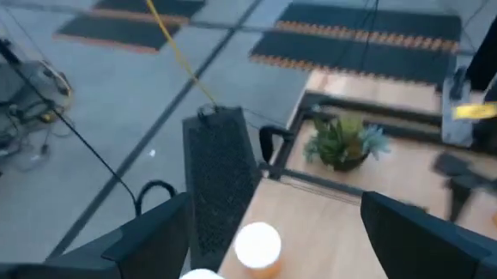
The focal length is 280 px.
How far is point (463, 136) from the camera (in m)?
0.531
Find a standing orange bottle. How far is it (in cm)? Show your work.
Position in the image: (257, 249)
Endpoints: (235, 251), (280, 251)
Size in pixels = 280 - 235 = 45 px
True size ≈ 4.3 cm
Distance from the camera = focal length × true size / size in pixels = 280 × 4.3 / 45 = 26.8 cm
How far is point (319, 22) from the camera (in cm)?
231.5
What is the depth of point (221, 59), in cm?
222.2
